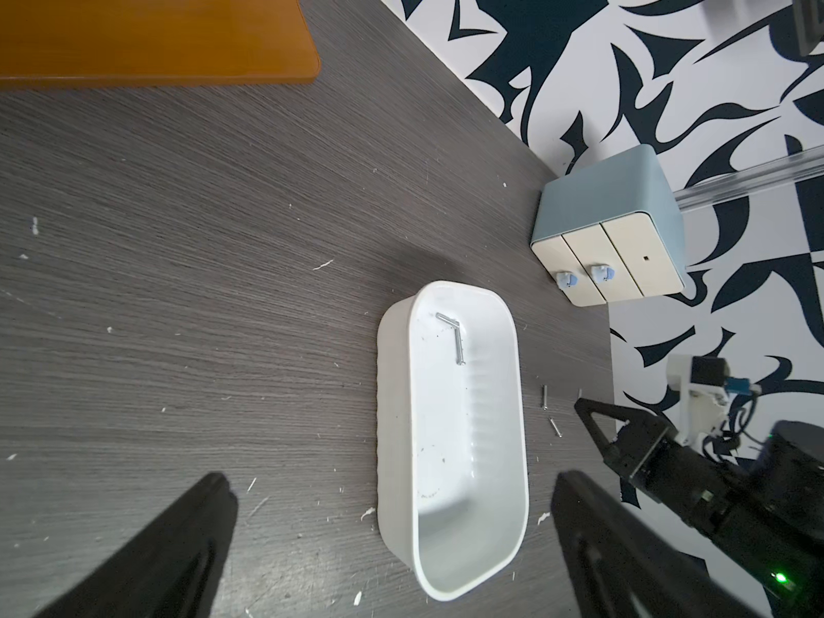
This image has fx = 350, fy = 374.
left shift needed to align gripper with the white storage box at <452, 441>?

no

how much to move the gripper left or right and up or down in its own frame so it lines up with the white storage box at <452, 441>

right: 7.7 cm and down: 21.4 cm

